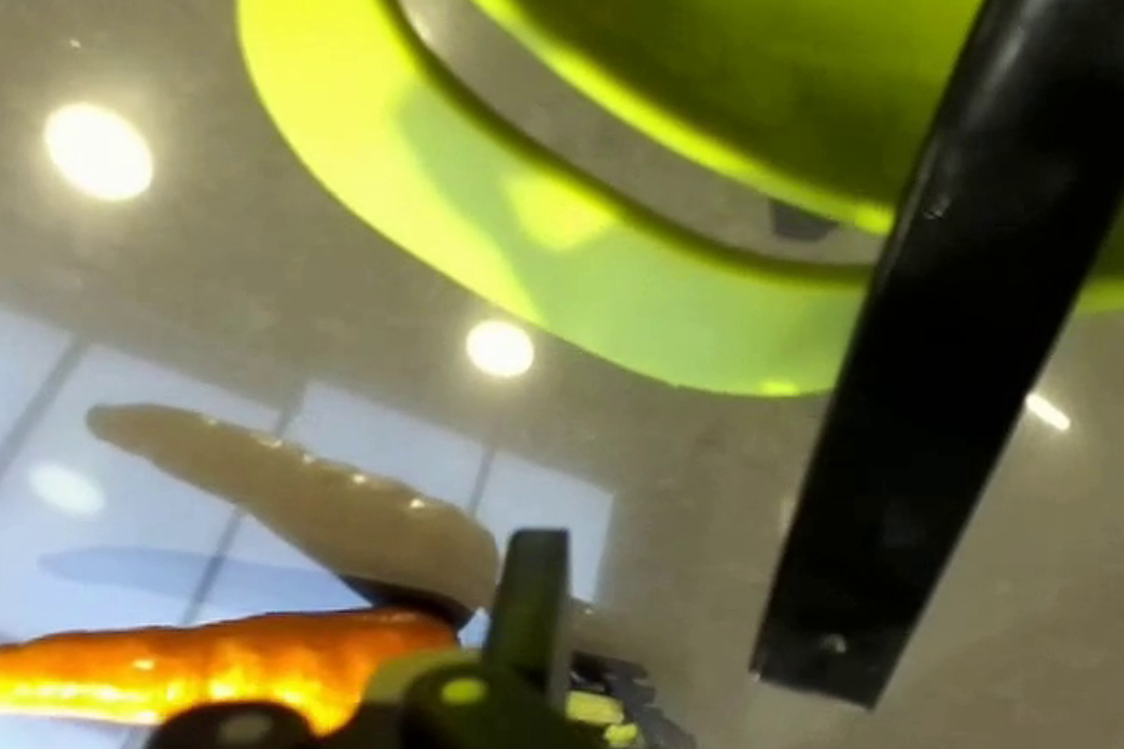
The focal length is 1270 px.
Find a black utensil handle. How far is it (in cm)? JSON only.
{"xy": [990, 299], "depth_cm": 11.6}
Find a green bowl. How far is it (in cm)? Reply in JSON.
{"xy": [750, 337], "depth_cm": 16.2}
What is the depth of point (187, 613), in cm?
39.2
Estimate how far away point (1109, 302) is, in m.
0.136
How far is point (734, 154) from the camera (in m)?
0.145
